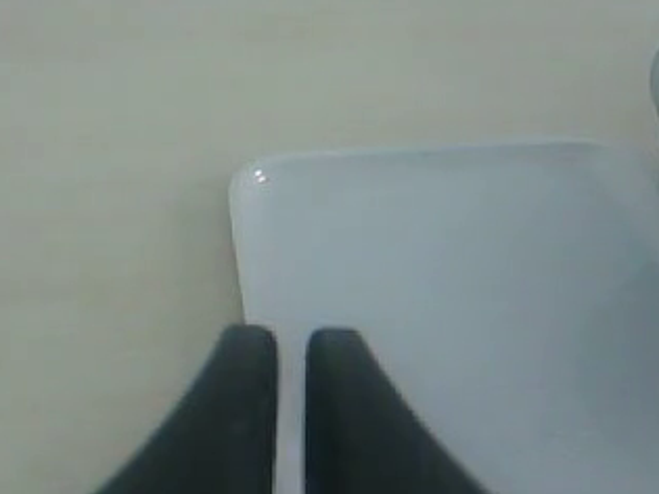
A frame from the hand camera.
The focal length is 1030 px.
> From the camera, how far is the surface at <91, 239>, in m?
Close to 0.434 metres.
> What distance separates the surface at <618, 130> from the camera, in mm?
The camera is 519 millimetres from the surface at <618, 130>.
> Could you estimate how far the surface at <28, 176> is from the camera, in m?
Estimated at 0.471 metres.
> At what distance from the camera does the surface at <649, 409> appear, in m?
It's 0.366 metres away.
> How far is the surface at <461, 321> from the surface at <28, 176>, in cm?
It's about 21.1 centimetres.
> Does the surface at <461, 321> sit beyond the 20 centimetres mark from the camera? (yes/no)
Yes
